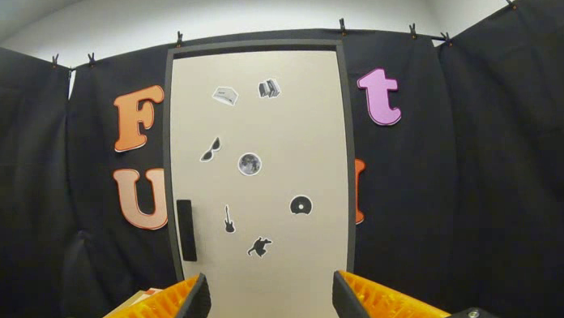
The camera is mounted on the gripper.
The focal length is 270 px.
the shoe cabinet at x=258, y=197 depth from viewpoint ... 47.0cm.
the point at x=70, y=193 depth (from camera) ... 90.9cm.
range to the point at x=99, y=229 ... 92.2cm.
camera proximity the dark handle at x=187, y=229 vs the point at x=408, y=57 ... The dark handle at x=187, y=229.
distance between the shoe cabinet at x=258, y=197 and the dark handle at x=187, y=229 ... 15.2cm.
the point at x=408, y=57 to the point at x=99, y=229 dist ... 165.6cm.
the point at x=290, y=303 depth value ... 46.8cm.
